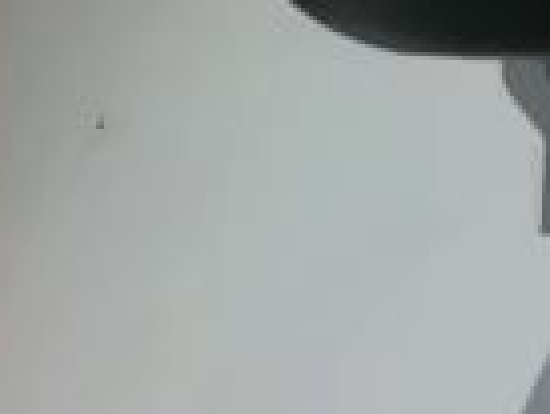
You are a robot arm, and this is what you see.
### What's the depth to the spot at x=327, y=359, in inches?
Roughly 42.6 in.

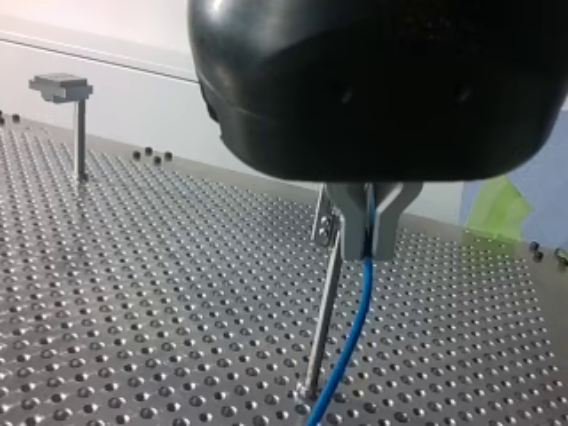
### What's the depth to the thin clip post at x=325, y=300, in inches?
Roughly 12.5 in.

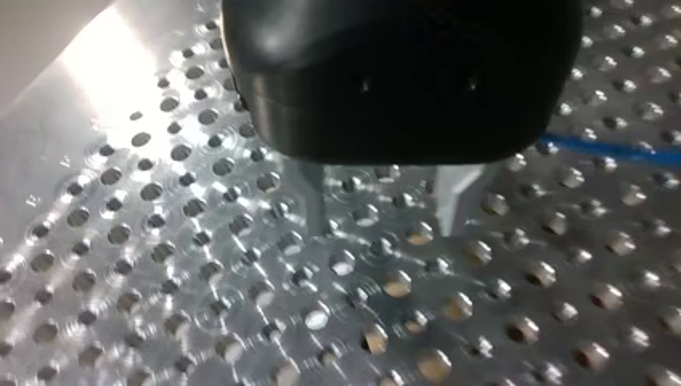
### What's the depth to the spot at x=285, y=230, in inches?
Roughly 6.8 in.

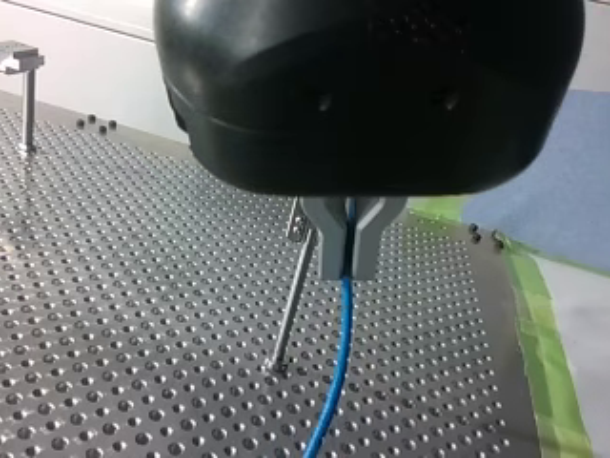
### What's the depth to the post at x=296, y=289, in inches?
Roughly 15.3 in.

